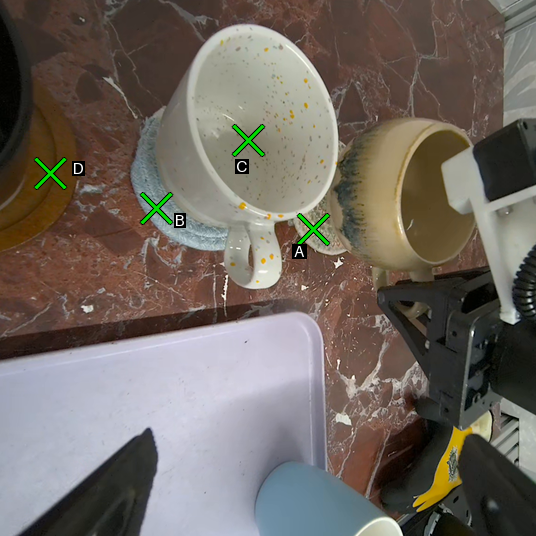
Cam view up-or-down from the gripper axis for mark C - up
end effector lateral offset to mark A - 10 mm right
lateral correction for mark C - left
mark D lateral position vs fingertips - 145 mm left
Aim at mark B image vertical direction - up
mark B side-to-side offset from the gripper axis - 102 mm left
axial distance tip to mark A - 224 mm
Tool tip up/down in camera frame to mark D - up
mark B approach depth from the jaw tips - 153 mm
